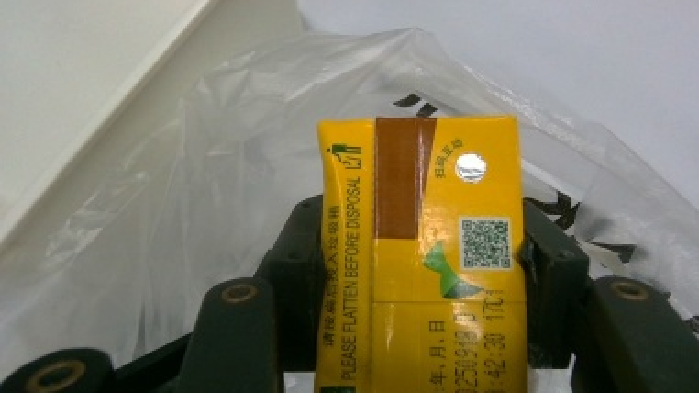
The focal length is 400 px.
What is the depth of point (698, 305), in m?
0.15
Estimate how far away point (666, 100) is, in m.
0.21
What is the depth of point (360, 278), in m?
0.08
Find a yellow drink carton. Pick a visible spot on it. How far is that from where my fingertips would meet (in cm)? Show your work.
Where the fingertips would meet: at (419, 236), depth ≈ 11.2 cm
Yellow drink carton: at (422, 269), depth ≈ 8.1 cm
Ahead = object depth - fingertip depth = 8.1 - 11.2 = -3.1 cm
Right of the fingertips ≈ -0.2 cm
Down from the fingertips ≈ 0.5 cm
Straight-line distance = √(ahead² + right² + down²) = √((-3.1)² + (-0.2)² + 0.5²) = 3.1 cm
